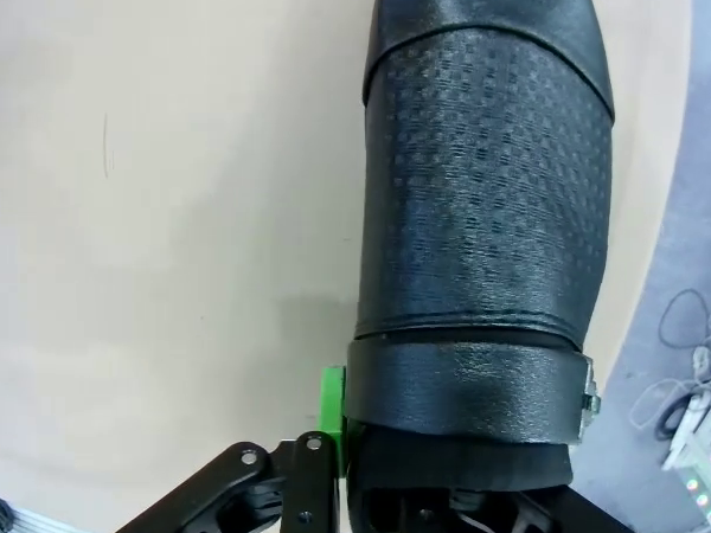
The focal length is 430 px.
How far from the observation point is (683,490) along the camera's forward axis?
1.76 m

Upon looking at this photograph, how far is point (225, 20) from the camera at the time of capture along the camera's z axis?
5.38 inches

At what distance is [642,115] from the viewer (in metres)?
0.15

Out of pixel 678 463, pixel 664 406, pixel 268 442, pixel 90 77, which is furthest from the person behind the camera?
pixel 678 463

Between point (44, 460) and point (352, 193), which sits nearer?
point (352, 193)

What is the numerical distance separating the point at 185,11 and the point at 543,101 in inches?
5.08

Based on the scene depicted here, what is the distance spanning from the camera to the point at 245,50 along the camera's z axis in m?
0.14

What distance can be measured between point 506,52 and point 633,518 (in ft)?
9.02

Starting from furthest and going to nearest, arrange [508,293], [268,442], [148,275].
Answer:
1. [268,442]
2. [148,275]
3. [508,293]

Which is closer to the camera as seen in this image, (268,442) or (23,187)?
(23,187)

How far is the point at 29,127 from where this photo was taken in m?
0.15

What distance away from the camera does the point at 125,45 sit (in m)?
0.14

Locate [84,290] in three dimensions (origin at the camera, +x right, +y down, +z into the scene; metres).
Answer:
(-0.131, 0.011, 0.180)

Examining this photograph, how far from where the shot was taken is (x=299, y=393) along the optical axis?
8.06 inches

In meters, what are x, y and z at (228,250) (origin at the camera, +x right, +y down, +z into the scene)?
(-0.053, -0.007, 0.174)

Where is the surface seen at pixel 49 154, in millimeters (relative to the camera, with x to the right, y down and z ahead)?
(-136, -50, 153)

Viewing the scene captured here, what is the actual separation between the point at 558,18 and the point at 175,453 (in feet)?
0.90

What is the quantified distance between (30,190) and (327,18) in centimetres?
15.3

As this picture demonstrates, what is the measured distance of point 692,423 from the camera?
1505 mm

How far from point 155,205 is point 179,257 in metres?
0.03

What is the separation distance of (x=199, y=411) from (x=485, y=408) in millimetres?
176

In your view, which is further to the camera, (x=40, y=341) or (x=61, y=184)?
(x=40, y=341)

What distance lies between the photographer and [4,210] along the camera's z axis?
16.2 centimetres
